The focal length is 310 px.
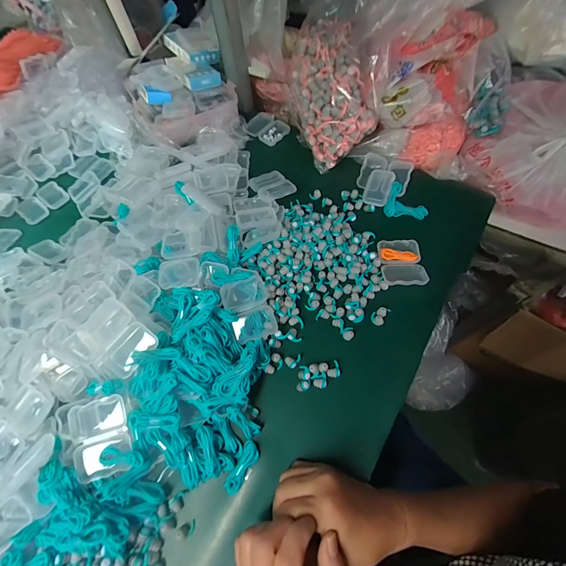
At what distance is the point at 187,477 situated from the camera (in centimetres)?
32.4

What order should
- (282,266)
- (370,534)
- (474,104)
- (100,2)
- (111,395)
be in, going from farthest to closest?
1. (100,2)
2. (474,104)
3. (282,266)
4. (111,395)
5. (370,534)

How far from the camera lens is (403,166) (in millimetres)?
477

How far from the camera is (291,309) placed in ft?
1.301

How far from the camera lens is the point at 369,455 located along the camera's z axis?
0.331 meters

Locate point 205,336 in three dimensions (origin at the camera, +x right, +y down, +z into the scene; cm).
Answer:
(-8.7, 5.9, 34.2)

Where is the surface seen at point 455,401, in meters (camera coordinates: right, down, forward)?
(0.561, 0.384, 1.003)

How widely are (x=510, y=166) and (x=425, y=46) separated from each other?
225mm

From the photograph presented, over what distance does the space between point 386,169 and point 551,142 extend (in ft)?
0.788

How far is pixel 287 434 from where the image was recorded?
352 mm

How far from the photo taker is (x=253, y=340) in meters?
0.379

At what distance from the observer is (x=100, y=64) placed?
0.580 metres

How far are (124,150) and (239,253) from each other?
1.019 feet

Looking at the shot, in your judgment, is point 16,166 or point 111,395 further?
point 16,166

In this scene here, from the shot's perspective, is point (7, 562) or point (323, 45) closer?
point (7, 562)

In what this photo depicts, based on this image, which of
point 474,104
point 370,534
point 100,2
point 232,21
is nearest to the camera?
point 370,534

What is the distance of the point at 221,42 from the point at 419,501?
0.684 metres

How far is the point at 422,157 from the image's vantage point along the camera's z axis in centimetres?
50.9

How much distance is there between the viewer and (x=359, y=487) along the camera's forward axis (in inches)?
11.86

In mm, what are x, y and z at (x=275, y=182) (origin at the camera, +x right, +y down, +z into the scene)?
(-13, -162, 497)

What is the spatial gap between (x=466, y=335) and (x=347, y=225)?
2.251 ft

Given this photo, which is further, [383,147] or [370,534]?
[383,147]

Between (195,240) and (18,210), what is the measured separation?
357 millimetres
